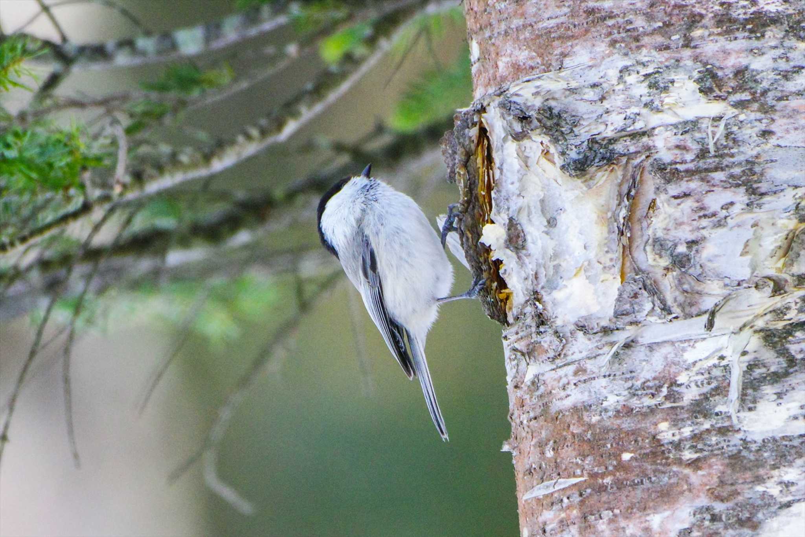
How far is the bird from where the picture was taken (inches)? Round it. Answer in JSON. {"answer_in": 17}
